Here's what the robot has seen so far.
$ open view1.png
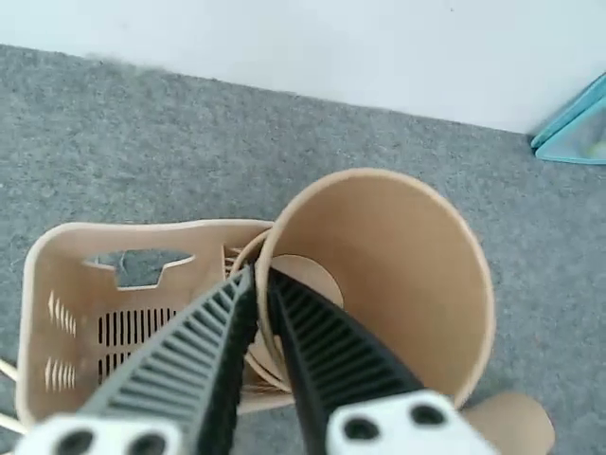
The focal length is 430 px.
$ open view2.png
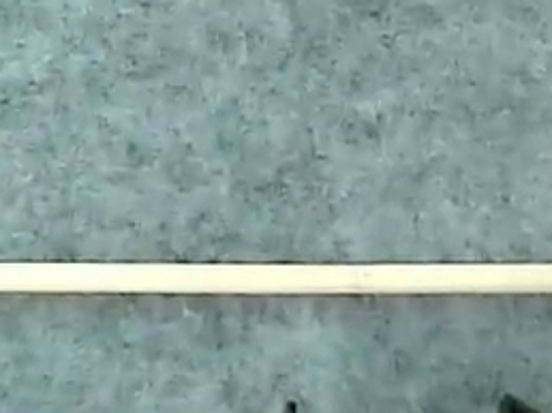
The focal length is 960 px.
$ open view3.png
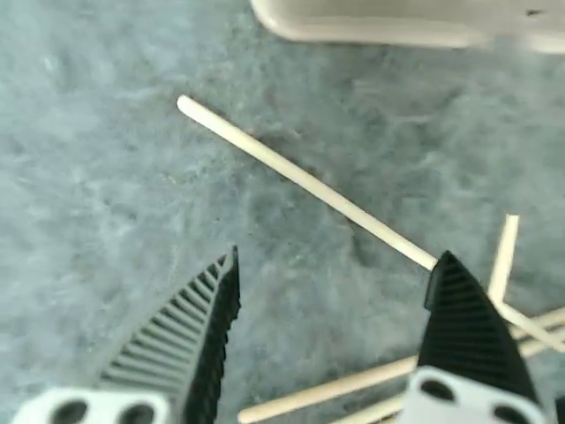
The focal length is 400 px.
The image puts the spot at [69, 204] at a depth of 148 mm.
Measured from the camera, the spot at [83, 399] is 72 mm away.
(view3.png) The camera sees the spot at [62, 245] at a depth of 150 mm.
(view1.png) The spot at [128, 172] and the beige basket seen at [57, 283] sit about 162 mm from each other.
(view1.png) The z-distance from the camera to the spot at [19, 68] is 337 mm.
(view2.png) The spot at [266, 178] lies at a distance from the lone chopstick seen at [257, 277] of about 19 mm.
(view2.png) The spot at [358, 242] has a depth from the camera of 175 mm.
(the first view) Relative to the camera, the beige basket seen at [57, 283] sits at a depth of 188 mm.
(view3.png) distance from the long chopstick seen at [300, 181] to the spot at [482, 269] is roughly 82 mm
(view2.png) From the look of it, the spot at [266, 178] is 182 mm from the camera.
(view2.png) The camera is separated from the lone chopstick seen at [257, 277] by 174 mm.
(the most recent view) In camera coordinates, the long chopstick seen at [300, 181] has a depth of 150 mm.
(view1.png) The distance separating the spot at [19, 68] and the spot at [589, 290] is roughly 550 mm.
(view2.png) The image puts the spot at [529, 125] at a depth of 176 mm.
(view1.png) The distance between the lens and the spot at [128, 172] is 332 mm.
